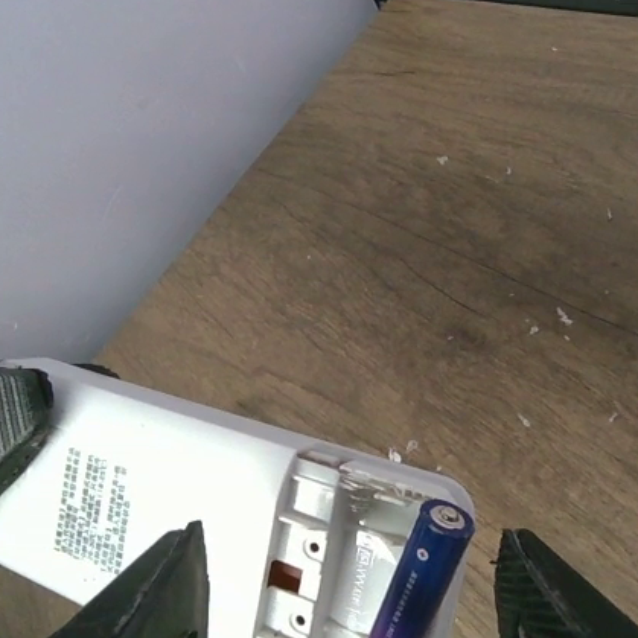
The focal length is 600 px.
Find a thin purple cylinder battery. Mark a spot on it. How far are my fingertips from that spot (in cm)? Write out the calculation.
Where the fingertips would meet: pixel (375, 566), depth ≈ 9.5 cm
Thin purple cylinder battery: pixel (440, 535), depth ≈ 10.7 cm
Forward = object depth − fingertip depth = 10.7 − 9.5 = 1.2 cm
Right of the fingertips ≈ 1.2 cm
Down from the fingertips ≈ -0.1 cm
Distance = √(forward² + right² + down²) = √(1.2² + 1.2² + (-0.1)²) = 1.7 cm
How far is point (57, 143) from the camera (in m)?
0.549
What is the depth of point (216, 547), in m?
0.126
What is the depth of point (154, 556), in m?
0.085
